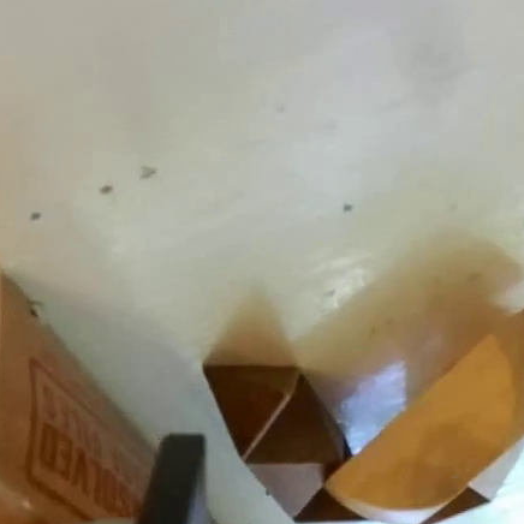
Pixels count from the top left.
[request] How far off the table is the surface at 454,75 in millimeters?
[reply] Relative to the table, the height of the surface at 454,75 is 0 millimetres.
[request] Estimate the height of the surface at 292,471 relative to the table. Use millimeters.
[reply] Relative to the table, the height of the surface at 292,471 is 22 millimetres.
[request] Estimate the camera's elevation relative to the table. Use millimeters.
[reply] The lens's height over the table is 157 millimetres.
